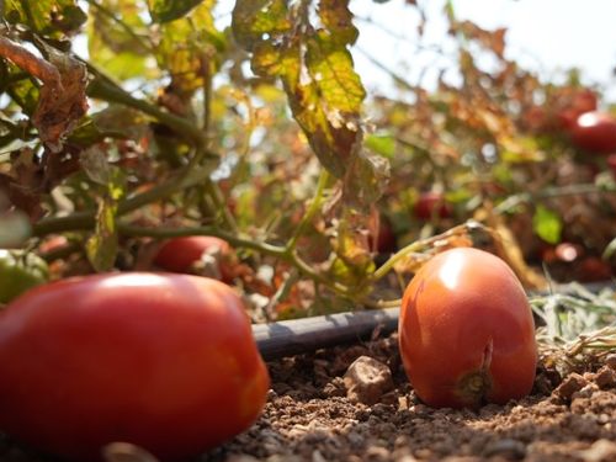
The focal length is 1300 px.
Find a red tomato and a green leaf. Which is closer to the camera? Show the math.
Red tomato: at (467, 332), depth ≈ 49.6 cm
Green leaf: at (106, 224), depth ≈ 57.6 cm
Depths: 49.6 < 57.6
Closer to the camera: red tomato
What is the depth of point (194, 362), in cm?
42.7
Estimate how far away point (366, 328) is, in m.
0.606
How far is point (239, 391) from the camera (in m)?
0.438
